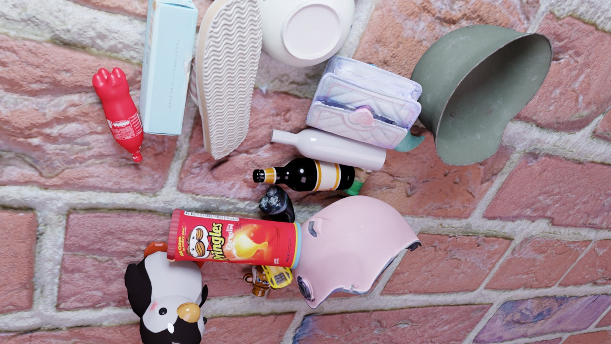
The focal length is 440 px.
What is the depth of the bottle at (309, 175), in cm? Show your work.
Edges: (252, 175), (354, 174)
True size across the line of sight: about 18.0 cm
Size in the image = sqrt((354 - 252)^2 + (175 - 174)^2) = 102 px
Depth = focal length * true size / size in the image = 440 * 18.0 / 102 = 77.6 cm
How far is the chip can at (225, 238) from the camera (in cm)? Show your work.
Edges: (168, 233), (301, 249)
True size across the line of sight: about 22.6 cm
Size in the image = sqrt((301 - 168)^2 + (249 - 233)^2) = 134 px
Depth = focal length * true size / size in the image = 440 * 22.6 / 134 = 74.2 cm
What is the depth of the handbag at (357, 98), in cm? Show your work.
Edges: (310, 104), (424, 138)
True size across the line of sight: about 18.6 cm
Size in the image = sqrt((424 - 310)^2 + (138 - 104)^2) = 119 px
Depth = focal length * true size / size in the image = 440 * 18.6 / 119 = 68.8 cm
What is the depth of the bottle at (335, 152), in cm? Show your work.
Edges: (272, 131), (384, 163)
True size across the line of sight: about 20.0 cm
Size in the image = sqrt((384 - 272)^2 + (163 - 131)^2) = 116 px
Depth = focal length * true size / size in the image = 440 * 20.0 / 116 = 75.9 cm
